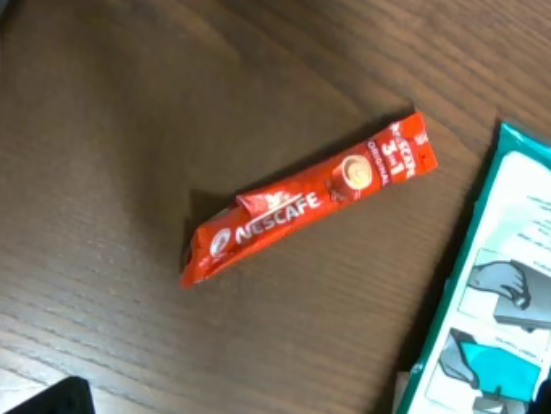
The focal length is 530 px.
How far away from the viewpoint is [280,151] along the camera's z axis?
0.28m

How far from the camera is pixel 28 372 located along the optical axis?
24.4 cm

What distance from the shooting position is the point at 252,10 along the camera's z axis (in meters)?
0.28

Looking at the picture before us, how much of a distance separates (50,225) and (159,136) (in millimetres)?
66

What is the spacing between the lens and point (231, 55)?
278 mm

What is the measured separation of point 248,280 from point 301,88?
107 millimetres

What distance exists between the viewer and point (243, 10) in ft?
0.92

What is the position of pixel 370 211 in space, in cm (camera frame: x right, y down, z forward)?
(5.3, 0.2, 29.1)

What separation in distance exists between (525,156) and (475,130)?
0.03 m

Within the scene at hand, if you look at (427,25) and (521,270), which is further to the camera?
(427,25)

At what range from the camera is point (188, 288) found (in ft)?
0.86

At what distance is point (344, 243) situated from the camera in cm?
28.6

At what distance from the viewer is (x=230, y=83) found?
0.28 meters

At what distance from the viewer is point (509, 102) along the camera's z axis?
0.32 m

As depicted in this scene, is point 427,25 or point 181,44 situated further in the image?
point 427,25

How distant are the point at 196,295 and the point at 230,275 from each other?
0.02 metres

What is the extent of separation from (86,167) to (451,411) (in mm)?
216

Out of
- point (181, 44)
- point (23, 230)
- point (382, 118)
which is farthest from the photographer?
point (382, 118)

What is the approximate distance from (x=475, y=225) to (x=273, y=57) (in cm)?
14.4

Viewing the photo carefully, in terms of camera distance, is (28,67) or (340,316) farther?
(340,316)

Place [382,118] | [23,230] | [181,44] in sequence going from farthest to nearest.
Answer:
[382,118] > [181,44] > [23,230]

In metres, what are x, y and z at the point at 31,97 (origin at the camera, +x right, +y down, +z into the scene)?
(-0.114, -0.051, 0.253)

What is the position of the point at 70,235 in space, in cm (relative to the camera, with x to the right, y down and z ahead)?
(-9.6, 1.3, 25.3)
